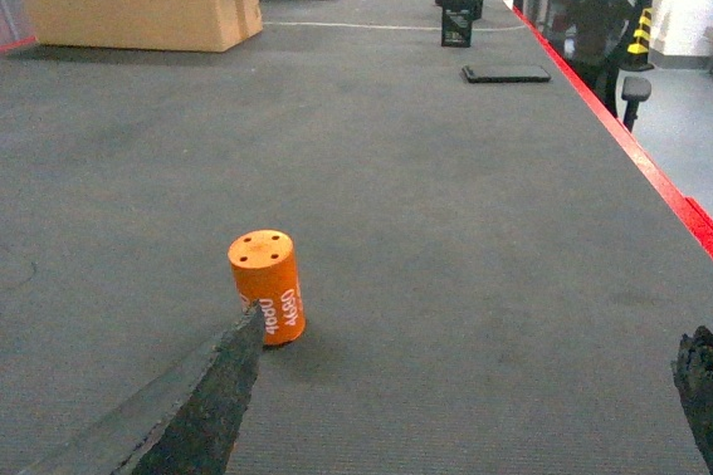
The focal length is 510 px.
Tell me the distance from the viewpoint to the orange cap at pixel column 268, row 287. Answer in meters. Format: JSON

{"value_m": 0.349}

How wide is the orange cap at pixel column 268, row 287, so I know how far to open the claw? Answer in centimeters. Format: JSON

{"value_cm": 4.1}

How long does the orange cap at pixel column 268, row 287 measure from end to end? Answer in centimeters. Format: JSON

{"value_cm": 8.8}

